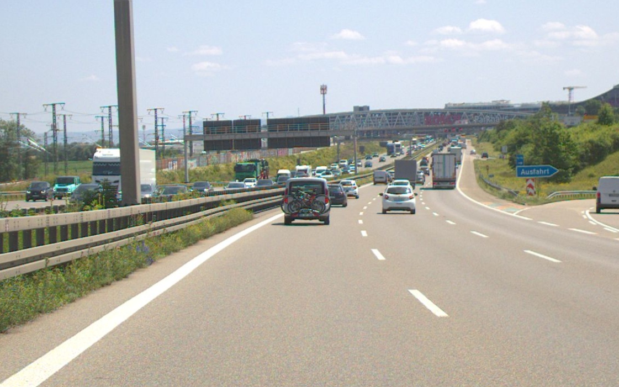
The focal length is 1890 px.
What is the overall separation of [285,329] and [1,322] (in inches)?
167

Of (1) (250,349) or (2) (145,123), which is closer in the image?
(1) (250,349)

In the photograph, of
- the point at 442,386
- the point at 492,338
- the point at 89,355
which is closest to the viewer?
the point at 442,386

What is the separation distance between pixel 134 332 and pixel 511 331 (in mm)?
4156

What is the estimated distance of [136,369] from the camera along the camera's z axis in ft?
53.1

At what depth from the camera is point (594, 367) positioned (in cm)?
1671

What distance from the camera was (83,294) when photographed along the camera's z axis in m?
24.9

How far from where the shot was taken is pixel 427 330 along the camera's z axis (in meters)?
21.1

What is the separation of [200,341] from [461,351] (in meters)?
2.73

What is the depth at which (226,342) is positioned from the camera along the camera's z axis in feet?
63.2

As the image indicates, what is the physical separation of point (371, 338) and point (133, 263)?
12.2 m

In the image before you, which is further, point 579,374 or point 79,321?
point 79,321

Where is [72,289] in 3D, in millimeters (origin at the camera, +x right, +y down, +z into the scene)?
(-3076, 1232, 24526)

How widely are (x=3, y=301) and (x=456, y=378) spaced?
653 centimetres

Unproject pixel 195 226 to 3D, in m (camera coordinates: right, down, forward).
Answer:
(-2.95, 0.86, 48.91)

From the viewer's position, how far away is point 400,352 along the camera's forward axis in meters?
18.1

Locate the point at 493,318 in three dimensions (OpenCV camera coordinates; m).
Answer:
(2.27, 1.52, 23.23)

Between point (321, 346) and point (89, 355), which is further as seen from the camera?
point (321, 346)

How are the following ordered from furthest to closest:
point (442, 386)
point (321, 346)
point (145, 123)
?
point (145, 123) → point (321, 346) → point (442, 386)

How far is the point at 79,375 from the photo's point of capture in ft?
51.3

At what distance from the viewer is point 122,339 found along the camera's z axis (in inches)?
754

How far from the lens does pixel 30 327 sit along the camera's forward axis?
20.2m

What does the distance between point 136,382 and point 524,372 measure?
340cm
